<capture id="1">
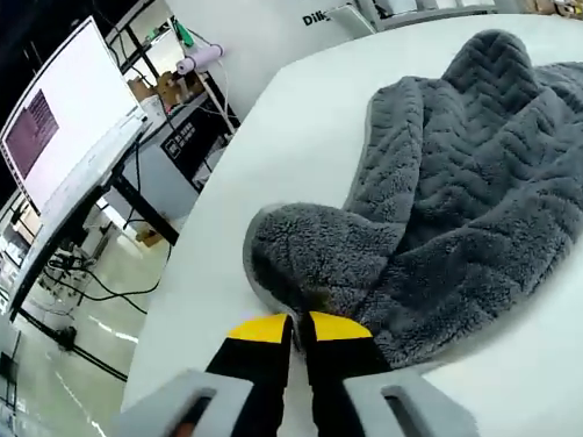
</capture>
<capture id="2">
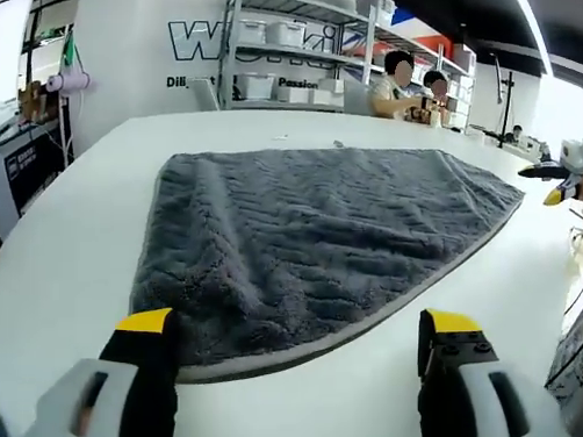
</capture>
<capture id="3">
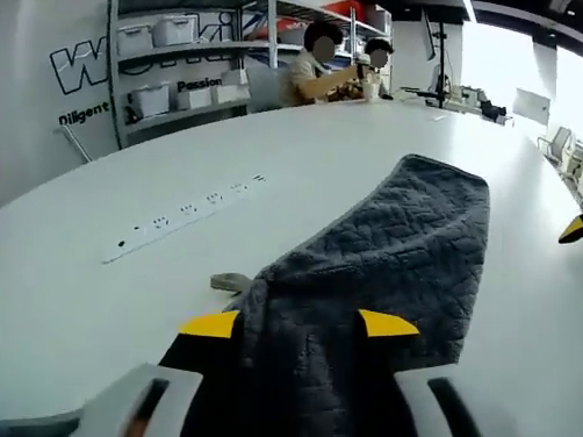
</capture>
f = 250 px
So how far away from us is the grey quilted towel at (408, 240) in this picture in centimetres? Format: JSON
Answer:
{"result_cm": 20.9}
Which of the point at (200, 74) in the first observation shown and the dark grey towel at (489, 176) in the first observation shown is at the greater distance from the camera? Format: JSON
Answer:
{"result": "point at (200, 74) in the first observation shown"}
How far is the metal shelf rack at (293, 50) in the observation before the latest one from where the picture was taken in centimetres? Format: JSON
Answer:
{"result_cm": 186.5}
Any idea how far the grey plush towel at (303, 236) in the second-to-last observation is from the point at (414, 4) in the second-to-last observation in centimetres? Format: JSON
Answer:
{"result_cm": 454.1}
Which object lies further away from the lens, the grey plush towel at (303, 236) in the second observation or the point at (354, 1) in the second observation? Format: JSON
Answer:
{"result": "point at (354, 1) in the second observation"}
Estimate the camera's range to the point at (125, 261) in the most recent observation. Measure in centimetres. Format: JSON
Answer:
{"result_cm": 22.2}
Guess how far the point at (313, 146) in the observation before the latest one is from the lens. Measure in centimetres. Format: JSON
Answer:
{"result_cm": 48.3}
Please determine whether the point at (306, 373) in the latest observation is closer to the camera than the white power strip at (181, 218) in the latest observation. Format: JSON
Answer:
{"result": true}
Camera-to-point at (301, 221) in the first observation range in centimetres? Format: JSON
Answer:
{"result_cm": 12.5}
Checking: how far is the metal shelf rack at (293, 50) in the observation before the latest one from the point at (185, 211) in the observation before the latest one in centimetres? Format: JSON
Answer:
{"result_cm": 225.8}
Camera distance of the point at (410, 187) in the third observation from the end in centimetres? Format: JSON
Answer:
{"result_cm": 13.6}
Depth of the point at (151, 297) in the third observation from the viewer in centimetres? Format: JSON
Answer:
{"result_cm": 18.5}
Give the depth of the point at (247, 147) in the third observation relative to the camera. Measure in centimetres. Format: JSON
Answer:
{"result_cm": 52.9}
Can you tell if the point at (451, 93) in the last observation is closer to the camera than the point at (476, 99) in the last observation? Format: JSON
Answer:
{"result": false}
